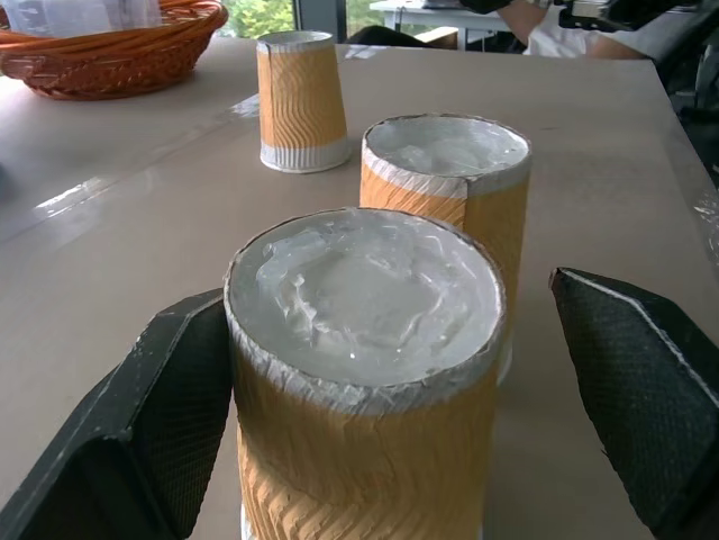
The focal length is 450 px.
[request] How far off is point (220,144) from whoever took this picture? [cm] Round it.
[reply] 37 cm
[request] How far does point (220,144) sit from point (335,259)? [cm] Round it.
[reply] 31 cm
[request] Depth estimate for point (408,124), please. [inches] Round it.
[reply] 6 in
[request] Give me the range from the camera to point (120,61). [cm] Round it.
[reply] 42 cm
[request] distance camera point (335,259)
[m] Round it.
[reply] 0.10 m
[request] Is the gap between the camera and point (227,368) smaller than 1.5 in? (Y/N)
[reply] N
